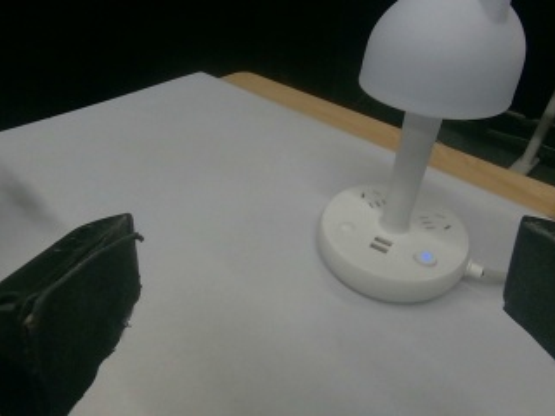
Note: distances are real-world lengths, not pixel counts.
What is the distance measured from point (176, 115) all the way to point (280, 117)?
0.464ft

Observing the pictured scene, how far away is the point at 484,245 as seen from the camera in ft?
1.072

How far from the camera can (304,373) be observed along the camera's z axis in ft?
0.767

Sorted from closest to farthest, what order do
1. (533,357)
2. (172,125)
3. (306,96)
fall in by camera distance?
1. (533,357)
2. (172,125)
3. (306,96)

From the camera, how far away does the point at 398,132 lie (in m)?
0.521

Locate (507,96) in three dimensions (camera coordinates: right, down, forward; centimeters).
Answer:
(12.3, -6.0, 19.9)

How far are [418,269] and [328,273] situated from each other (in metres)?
0.069

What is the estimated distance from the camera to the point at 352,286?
0.918ft

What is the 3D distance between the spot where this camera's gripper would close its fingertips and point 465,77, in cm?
13.4

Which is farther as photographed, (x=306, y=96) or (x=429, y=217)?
(x=306, y=96)

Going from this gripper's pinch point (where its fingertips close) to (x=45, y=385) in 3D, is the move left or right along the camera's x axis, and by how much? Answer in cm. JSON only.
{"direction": "left", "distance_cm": 4.6}

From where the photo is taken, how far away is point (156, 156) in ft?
1.405

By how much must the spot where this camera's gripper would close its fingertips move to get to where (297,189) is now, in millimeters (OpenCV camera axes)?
(10, -25, 272)

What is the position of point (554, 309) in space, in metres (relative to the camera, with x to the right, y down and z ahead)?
(0.055, 0.020, 0.073)

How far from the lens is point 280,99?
0.594 m

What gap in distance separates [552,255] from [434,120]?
178 millimetres

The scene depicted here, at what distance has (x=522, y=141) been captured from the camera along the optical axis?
1945 mm

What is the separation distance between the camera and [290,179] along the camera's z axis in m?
0.399

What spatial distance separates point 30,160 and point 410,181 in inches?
15.63

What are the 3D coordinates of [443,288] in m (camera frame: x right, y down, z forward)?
(0.117, 0.057, 0.265)

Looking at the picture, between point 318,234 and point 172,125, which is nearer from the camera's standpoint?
point 318,234

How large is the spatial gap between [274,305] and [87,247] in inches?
8.46

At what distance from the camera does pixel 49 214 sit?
34.7 cm

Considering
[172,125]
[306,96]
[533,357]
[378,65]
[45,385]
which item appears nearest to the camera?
[45,385]

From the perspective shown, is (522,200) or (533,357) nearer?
(533,357)

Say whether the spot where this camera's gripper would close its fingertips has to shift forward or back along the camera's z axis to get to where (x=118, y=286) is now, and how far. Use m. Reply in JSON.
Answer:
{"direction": "back", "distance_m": 0.035}

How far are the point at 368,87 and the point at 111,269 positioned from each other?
187 millimetres
